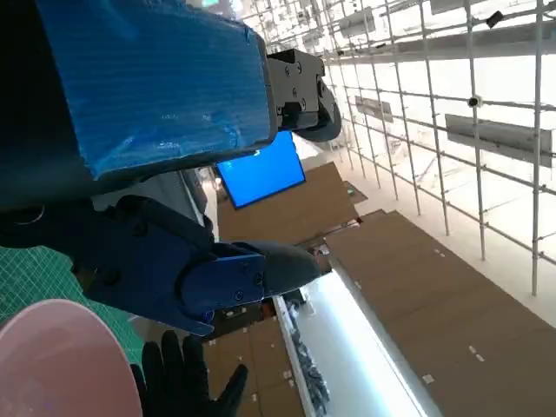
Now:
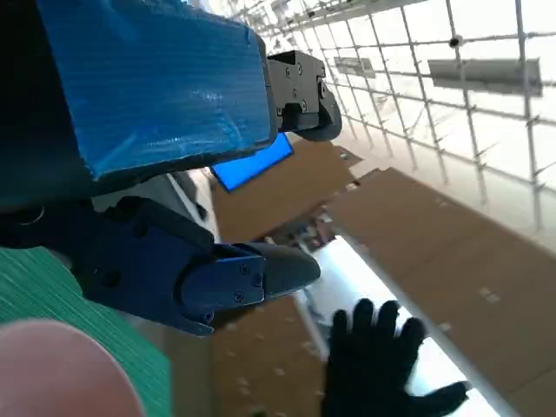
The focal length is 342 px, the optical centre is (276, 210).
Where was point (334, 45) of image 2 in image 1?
[358, 85]
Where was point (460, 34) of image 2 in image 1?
[479, 95]
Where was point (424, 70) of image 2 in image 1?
[440, 123]
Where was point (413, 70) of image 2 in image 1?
[430, 122]
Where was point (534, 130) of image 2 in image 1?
[539, 198]
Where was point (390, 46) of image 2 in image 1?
[411, 95]
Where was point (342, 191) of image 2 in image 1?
[344, 226]
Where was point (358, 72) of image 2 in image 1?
[376, 114]
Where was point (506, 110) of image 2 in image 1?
[515, 174]
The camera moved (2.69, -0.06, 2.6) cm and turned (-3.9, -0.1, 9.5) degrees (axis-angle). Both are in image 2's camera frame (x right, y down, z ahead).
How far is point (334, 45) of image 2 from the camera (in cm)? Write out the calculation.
Match in image 1: (358, 85)
Lens distortion: small
With the camera's turn undone = (358, 85) rotated by (3.9, 0.1, -9.5) degrees = (337, 46)
Parallax in x = 337 - 334 = 3 px, too small to triangulate
Depth by eye: about 434.2 cm
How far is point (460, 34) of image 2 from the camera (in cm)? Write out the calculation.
Match in image 1: (479, 95)
Lens distortion: small
With the camera's turn undone = (479, 95) rotated by (3.9, 0.1, -9.5) degrees = (461, 35)
Parallax in x = 461 - 460 = 1 px, too small to triangulate
Depth by eye: about 262.9 cm
